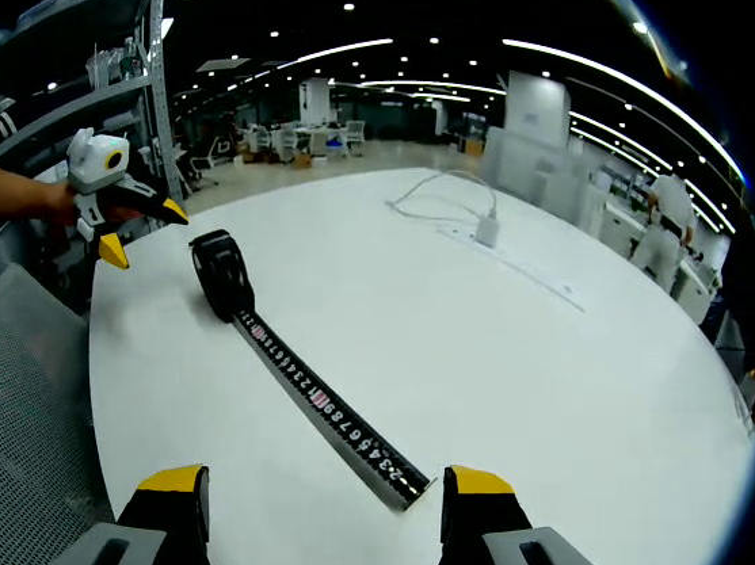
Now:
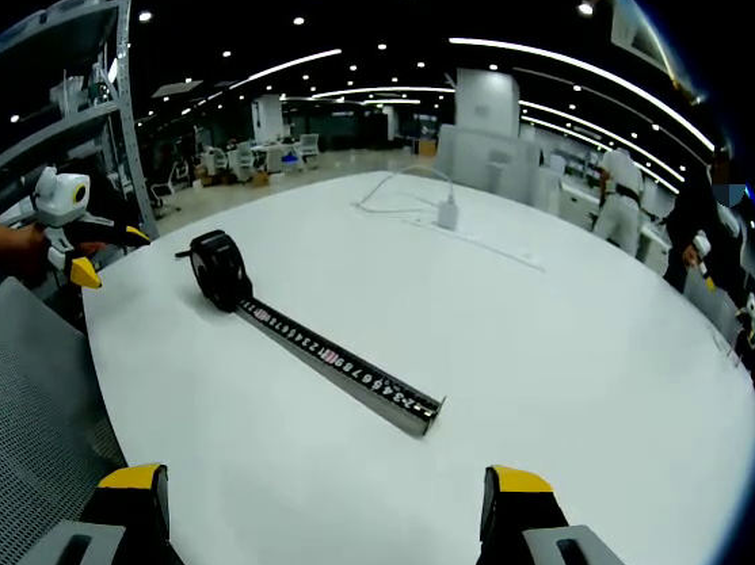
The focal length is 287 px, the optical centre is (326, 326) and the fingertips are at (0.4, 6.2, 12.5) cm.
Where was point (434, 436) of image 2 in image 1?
[415, 512]
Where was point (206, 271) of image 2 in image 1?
[204, 276]
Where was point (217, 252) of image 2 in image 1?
[216, 258]
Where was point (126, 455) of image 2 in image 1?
[103, 469]
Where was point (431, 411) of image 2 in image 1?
[417, 488]
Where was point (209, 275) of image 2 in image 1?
[209, 281]
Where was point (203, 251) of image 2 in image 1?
[203, 254]
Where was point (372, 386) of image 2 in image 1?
[358, 446]
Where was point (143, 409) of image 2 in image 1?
[124, 423]
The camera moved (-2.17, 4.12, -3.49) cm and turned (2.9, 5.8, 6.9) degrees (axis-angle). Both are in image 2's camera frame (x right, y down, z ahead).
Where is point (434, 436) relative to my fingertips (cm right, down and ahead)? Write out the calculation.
Same point in image 1: (415, 512)
Lens distortion: too large to triangulate
Depth by eye ≈ 18.7 cm
Right of the camera ≈ 7.8 cm
Down from the camera ≈ 8.0 cm
Offset = (right, down, depth) - fingertips = (7.8, 8.0, 18.7) - (0.4, 6.2, 12.5) = (7.4, 1.8, 6.2) cm
Between the fingers? no
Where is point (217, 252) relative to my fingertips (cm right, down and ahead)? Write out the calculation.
Same point in image 1: (216, 258)
Lens distortion: small
With the camera's turn undone = (216, 258) rotated by (-2.9, -5.8, -6.9) degrees = (176, 286)
Shift in x = 176 - 217 = -41 px
Pixels from centre = 176 - 326 = -150 px
Depth = (focal length · move right - pixels from centre · move ahead) / shift = (287 · (-2.17) - (-150) · (-3.49)) / (-41) = (-622.79 - 523.5) / (-41) = -1146.29 / (-41) = 28.0 cm
Right of the camera ≈ -11.4 cm
Down from the camera ≈ -7.7 cm
Offset = (right, down, depth) - fingertips = (-11.4, -7.7, 28.0) - (0.4, 6.2, 12.5) = (-11.8, -13.9, 15.5) cm
Between the fingers? no
